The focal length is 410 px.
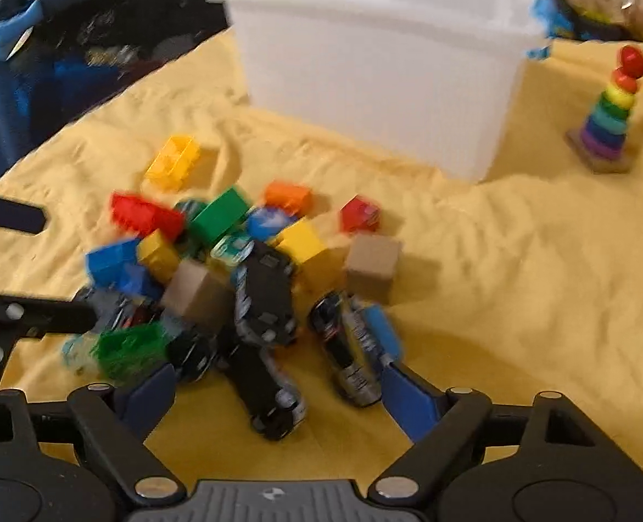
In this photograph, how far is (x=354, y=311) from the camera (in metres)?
0.21

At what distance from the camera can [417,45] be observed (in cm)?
23.7

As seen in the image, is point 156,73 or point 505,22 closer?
point 505,22

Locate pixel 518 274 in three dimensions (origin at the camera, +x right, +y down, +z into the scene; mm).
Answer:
(128, 8, 243)

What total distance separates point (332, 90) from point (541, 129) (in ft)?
0.72

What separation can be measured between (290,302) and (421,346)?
0.08 metres

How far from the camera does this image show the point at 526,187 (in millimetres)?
292

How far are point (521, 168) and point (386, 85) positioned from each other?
138mm

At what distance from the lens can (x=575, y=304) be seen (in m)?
0.23

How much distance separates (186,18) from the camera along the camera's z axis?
0.95 meters

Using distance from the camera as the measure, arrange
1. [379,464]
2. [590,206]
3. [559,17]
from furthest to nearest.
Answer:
[559,17], [590,206], [379,464]

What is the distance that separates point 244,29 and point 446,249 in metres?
0.24

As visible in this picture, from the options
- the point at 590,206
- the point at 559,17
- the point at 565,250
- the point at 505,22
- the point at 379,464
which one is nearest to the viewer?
the point at 379,464

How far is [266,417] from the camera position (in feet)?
0.58

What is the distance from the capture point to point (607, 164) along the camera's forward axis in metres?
0.32

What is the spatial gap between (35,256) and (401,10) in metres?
0.32

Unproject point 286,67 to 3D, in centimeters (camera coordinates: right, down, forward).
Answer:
(-2.6, -16.3, 31.6)

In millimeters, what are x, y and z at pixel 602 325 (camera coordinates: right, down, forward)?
(182, 39, 215)

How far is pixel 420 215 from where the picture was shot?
27.8cm

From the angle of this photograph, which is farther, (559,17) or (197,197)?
(559,17)

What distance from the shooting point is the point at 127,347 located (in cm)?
18.5

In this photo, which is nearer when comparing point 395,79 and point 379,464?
point 379,464

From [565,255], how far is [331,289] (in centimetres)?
16.6
